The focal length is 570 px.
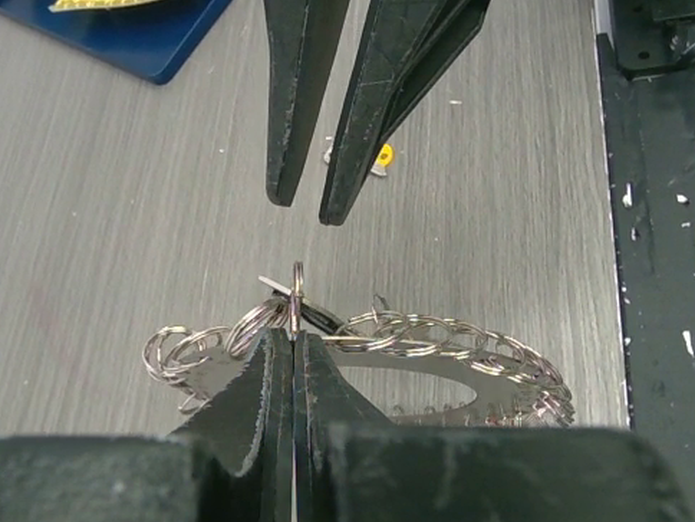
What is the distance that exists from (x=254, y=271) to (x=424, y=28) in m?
0.308

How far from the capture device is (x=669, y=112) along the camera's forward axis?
1.221 ft

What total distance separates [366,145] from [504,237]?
0.816 feet

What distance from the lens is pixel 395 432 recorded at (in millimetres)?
35

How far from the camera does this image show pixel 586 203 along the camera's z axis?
0.365m

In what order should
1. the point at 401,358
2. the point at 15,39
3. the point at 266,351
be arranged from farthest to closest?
the point at 15,39, the point at 401,358, the point at 266,351

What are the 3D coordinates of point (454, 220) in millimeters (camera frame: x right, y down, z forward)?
(71, -27, 386)

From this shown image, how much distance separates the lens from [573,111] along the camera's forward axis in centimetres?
39.3

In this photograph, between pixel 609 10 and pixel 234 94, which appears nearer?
pixel 609 10

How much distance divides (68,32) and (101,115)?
5.68 inches

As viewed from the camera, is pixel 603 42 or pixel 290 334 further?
pixel 603 42

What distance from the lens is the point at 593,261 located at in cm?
34.9

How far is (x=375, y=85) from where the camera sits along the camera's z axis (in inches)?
5.27

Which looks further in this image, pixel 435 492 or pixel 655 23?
pixel 655 23

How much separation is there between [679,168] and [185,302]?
343mm

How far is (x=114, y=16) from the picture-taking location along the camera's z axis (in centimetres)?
59.0

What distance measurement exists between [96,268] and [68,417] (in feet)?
0.409

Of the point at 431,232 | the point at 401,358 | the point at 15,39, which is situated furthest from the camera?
the point at 15,39

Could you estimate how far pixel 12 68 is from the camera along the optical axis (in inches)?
24.34

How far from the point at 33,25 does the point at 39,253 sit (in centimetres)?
31.0

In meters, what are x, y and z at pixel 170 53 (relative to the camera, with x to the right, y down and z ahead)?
(-0.172, -0.200, 0.537)

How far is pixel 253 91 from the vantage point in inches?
19.26

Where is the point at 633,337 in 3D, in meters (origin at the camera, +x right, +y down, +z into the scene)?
(0.160, 0.043, 0.326)
